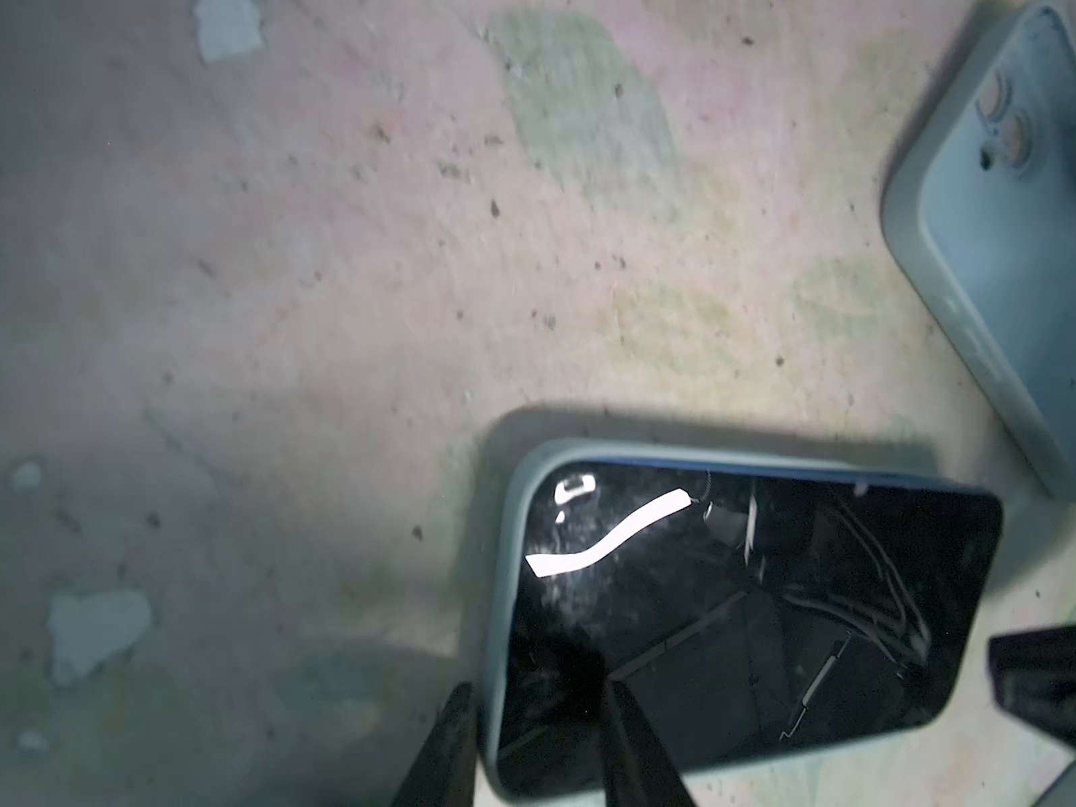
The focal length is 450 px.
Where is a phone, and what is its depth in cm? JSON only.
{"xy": [758, 586], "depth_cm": 10.7}
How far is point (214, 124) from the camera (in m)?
0.073
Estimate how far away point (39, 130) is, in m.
0.066
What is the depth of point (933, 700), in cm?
13.7
